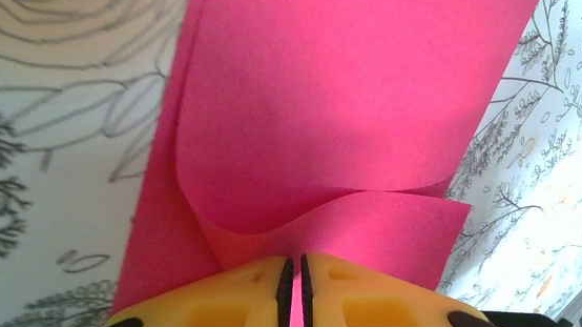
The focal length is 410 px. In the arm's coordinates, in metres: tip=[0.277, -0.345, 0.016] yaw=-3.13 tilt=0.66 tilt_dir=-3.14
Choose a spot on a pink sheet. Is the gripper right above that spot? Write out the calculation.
Pink sheet: at (341, 57)
Where the gripper would land: (289, 266)
Offset right in the picture ≈ 0.012 m
Offset up in the picture ≈ 0.048 m
Picture right, in the arm's axes = (cos(yaw), sin(yaw)) = (cos(-3.13), sin(-3.13)) = (-1.000, -0.012)
Picture up, in the arm's axes = (-sin(yaw), cos(yaw)) = (0.012, -1.000)
Move = offset right · picture right + offset up · picture up = 0.012 · (-1.000, -0.012) + 0.048 · (0.012, -1.000) = (-0.011, -0.048) m
New position = tip + move = (0.277, -0.345) + (-0.011, -0.048) = (0.266, -0.393) m
Distance to move = √((-0.011)² + (-0.048)²) = 0.049 m
Lined up (within 0.02 m)? 0.049 ≥ 0.02, so no
